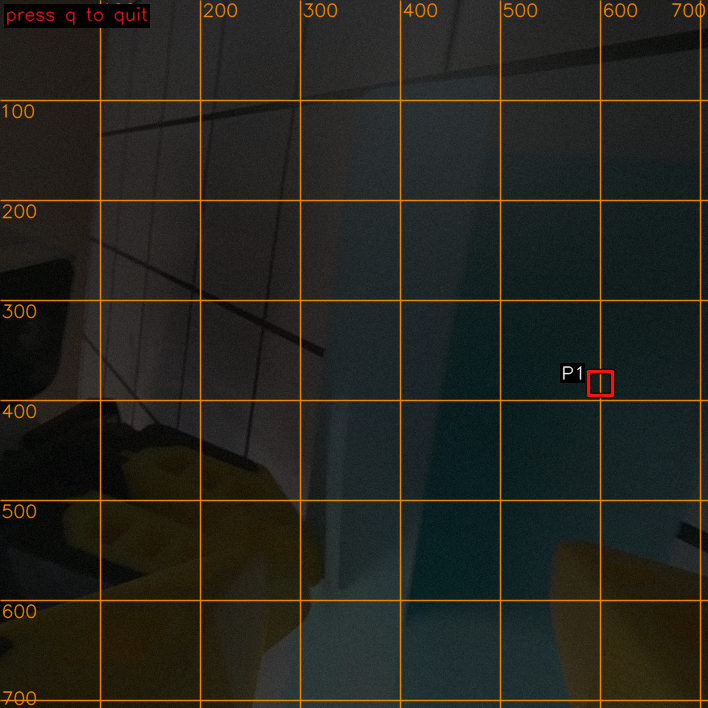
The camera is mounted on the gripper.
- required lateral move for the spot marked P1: right
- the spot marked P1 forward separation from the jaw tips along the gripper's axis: 5.2 centimetres
